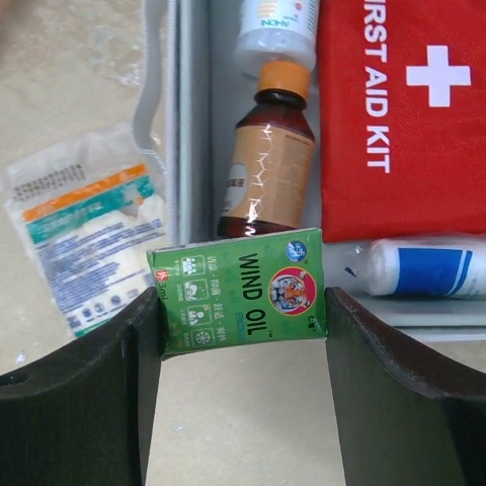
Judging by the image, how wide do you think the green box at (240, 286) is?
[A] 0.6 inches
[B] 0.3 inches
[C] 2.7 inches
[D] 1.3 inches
D
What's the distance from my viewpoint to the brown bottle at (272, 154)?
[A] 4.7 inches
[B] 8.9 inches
B
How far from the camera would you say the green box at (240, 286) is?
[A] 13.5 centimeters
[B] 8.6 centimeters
A
